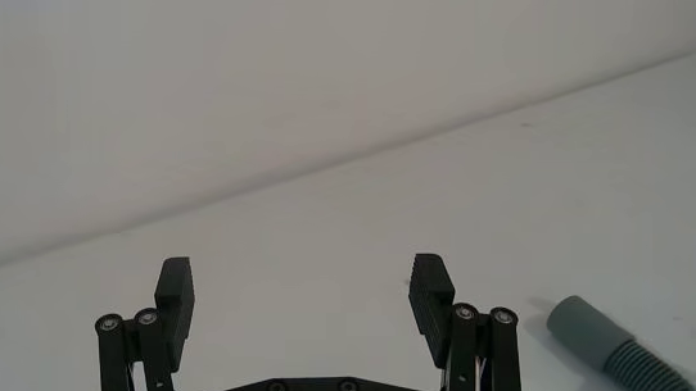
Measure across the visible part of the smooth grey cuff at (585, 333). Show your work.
Real size ≈ 2.6 cm
Edge pixels: (573, 351), (600, 313)
Size in the image = √((600 − 573)² + (351 − 313)²) = 47 px
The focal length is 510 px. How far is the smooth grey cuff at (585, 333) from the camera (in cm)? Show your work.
Depth = focal length × real size ÷ size in the image = 510 × 2.6 ÷ 47 = 28.2 cm
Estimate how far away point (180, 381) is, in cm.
28.7
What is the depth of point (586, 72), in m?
0.574
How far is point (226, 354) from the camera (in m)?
0.300
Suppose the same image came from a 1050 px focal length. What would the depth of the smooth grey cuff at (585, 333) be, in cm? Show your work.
Depth = focal length × real size ÷ size in the image = 1050 × 2.6 ÷ 47 = 58.1 cm
